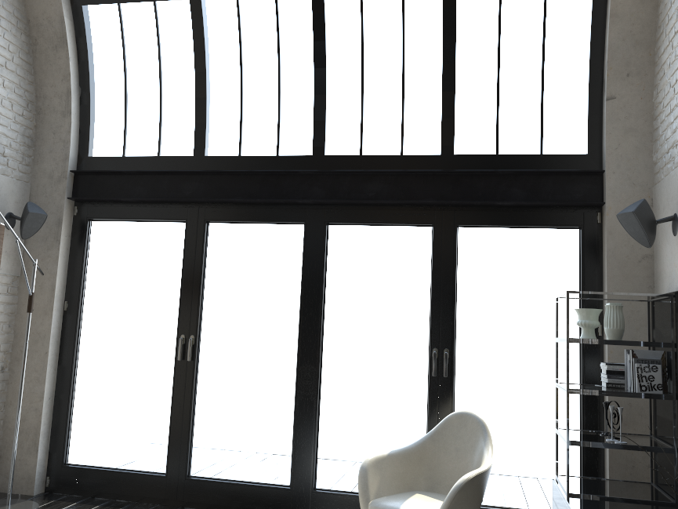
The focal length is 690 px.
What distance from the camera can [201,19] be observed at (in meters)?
5.56

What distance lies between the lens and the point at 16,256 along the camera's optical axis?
224 inches

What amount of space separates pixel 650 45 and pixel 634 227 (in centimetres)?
148

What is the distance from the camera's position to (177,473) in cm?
544

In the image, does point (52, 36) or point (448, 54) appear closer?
point (448, 54)

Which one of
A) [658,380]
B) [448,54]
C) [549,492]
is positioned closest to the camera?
[658,380]

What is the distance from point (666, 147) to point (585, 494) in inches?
88.7

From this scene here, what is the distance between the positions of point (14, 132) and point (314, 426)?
3.40 metres

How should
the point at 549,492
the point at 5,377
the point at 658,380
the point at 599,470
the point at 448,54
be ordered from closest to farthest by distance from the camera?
the point at 658,380
the point at 599,470
the point at 448,54
the point at 5,377
the point at 549,492

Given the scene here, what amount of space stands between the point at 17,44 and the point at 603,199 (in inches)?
188

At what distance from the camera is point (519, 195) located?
5152 millimetres

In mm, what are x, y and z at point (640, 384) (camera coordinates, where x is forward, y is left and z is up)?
(4049, -1730, -744)

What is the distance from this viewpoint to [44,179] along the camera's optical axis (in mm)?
5819

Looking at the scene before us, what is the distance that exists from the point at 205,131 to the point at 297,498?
2.98 m

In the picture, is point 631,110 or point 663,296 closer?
point 663,296

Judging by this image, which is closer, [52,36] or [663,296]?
[663,296]

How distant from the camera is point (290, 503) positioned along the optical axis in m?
5.25

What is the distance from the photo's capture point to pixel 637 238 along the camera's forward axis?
4.36 metres

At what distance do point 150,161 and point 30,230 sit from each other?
109 centimetres

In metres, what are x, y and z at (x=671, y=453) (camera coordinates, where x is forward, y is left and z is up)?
(4.06, -1.90, -1.14)

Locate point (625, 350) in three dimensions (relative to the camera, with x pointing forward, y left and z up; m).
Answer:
(4.29, -1.75, -0.58)

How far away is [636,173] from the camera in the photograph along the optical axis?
493 cm

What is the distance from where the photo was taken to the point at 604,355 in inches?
194
